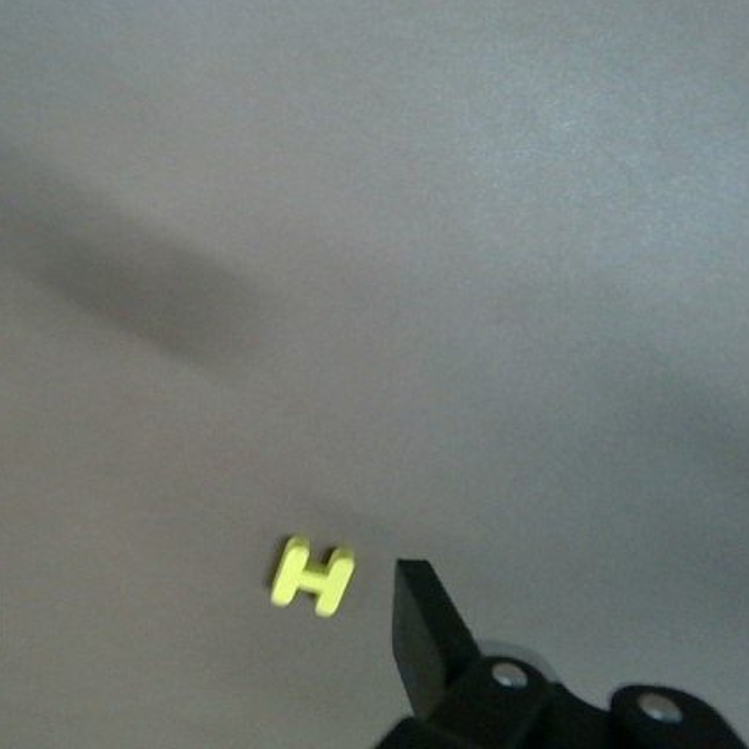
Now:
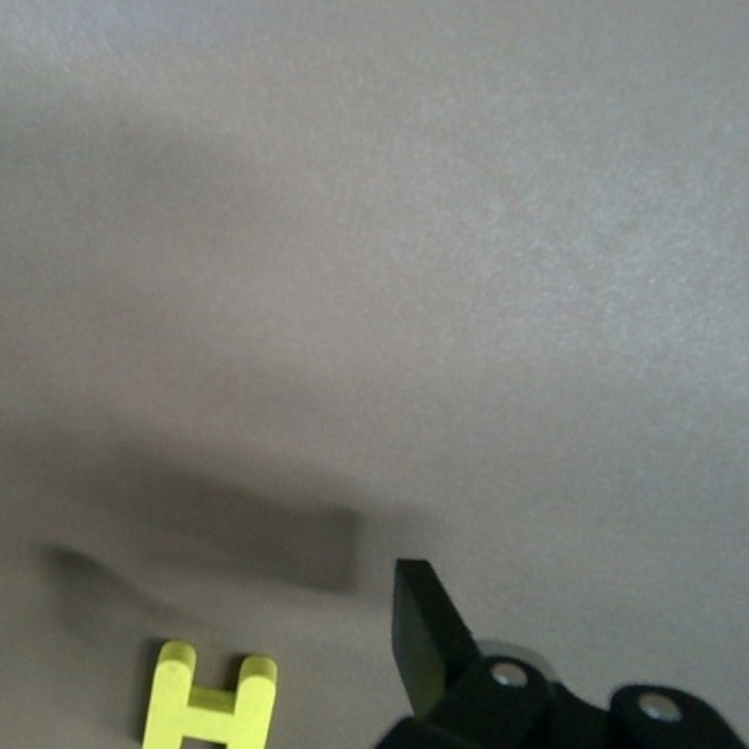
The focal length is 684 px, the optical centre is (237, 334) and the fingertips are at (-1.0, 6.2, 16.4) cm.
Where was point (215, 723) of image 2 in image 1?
[316, 582]
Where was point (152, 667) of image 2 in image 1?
[282, 548]
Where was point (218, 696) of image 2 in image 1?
[319, 568]
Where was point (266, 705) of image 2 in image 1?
[347, 574]
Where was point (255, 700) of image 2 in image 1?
[342, 571]
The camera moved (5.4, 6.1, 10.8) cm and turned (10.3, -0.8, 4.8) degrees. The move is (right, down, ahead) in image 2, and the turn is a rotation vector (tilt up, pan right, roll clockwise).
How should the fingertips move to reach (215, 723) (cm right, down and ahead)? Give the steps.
Same point in image 1: (316, 582)
Lens distortion: small
With the camera's turn undone = (316, 582) rotated by (-10.3, 0.8, -4.8) degrees = (361, 724)
Shift in x = 361 - 215 = 146 px
Pixels from centre = 361 - 237 = 124 px
Depth = (focal length × move right - pixels from centre × move ahead) / shift = (684 × 5.4 - 124 × 10.8) / 146 = (3693.6 - 1339.2) / 146 = 2354.4 / 146 = 16.1 cm
Right of the camera = (x - centre x) × depth / focal length = (215 - 237) × 16.1 / 684 = -0.5 cm
Down from the camera = (y - centre y) × depth / focal length = (723 - 334) × 16.1 / 684 = 9.2 cm
Offset = (right, down, depth) - fingertips = (-0.5, 9.2, 16.1) - (-1.0, 6.2, 16.4) = (0.5, 3.0, -0.3) cm
Between the fingers? no
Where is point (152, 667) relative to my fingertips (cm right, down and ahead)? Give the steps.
Same point in image 1: (282, 548)
Lens distortion: small
With the camera's turn undone = (282, 548) rotated by (-10.3, 0.8, -4.8) degrees = (320, 687)
Shift in x = 320 - 152 = 168 px
Pixels from centre = 320 - 237 = 83 px
Depth = (focal length × move right - pixels from centre × move ahead) / shift = (684 × 5.4 - 83 × 10.8) / 168 = (3693.6 - 896.4) / 168 = 2797.2 / 168 = 16.6 cm
Right of the camera = (x - centre x) × depth / focal length = (152 - 237) × 16.6 / 684 = -2.1 cm
Down from the camera = (y - centre y) × depth / focal length = (667 - 334) × 16.6 / 684 = 8.1 cm
Offset = (right, down, depth) - fingertips = (-2.1, 8.1, 16.6) - (-1.0, 6.2, 16.4) = (-1.1, 1.9, 0.2) cm
Between the fingers? no
